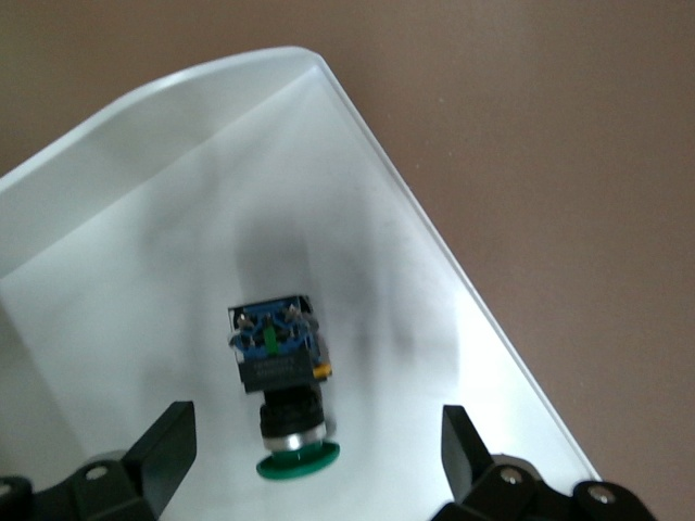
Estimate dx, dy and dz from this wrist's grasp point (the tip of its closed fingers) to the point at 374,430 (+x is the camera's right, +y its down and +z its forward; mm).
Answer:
(23, 26, 50)

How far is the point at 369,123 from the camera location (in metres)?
0.29

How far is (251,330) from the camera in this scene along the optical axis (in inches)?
7.71

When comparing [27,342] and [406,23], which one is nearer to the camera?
[27,342]

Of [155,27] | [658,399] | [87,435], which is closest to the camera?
[87,435]

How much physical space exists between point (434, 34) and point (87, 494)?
30.6 cm

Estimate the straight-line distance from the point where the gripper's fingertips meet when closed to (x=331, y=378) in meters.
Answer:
0.05

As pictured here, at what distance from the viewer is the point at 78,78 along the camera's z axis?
31.2 cm

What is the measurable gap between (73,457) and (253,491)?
0.10 metres

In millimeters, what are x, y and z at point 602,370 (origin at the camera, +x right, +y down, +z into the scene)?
(162, 70, 268)

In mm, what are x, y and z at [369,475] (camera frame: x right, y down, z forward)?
(10, 110, 214)

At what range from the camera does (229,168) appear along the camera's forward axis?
22.9 cm

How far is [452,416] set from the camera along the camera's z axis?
13.6 cm

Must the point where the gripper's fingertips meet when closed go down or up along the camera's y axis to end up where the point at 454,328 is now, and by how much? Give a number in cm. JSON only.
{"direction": "up", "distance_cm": 2.7}

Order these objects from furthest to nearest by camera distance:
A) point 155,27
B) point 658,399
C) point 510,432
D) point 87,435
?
point 155,27 > point 658,399 > point 87,435 > point 510,432

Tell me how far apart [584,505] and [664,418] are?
22.8cm

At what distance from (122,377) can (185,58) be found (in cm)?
22.6

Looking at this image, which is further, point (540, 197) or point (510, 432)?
point (540, 197)

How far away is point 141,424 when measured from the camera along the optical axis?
0.748 feet

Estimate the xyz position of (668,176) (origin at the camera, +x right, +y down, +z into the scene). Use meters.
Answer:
(0.203, -0.055, 0.266)

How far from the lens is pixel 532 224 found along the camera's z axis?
27.5 centimetres

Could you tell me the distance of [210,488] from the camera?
0.23 m

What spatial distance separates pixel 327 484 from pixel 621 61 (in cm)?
31.5

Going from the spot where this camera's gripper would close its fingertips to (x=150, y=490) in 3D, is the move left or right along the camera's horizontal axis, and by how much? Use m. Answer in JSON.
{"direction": "left", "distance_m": 0.045}

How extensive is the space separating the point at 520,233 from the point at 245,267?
0.579 ft

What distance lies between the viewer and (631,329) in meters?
0.27

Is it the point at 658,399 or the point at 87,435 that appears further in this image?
the point at 658,399
